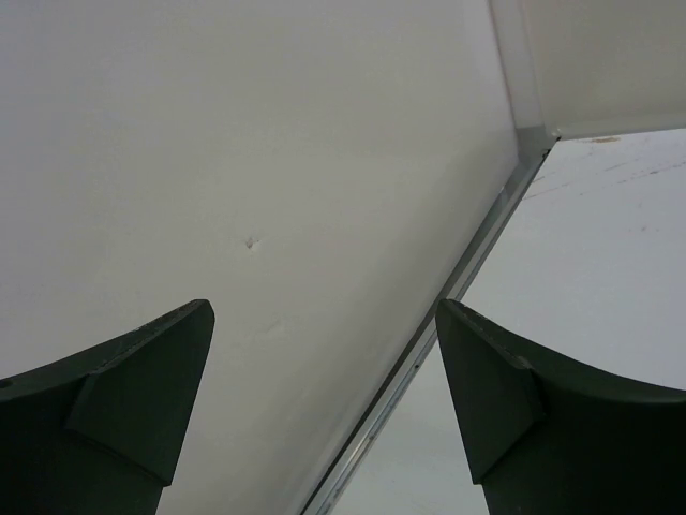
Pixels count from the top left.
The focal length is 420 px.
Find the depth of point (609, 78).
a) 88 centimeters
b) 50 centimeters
b
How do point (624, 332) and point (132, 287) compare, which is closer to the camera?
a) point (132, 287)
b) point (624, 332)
a
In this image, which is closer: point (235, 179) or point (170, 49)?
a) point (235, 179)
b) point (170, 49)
b
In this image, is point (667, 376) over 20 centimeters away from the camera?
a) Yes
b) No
a
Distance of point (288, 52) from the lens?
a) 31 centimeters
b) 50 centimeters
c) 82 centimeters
a
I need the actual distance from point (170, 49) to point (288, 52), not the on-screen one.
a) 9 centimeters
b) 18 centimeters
a
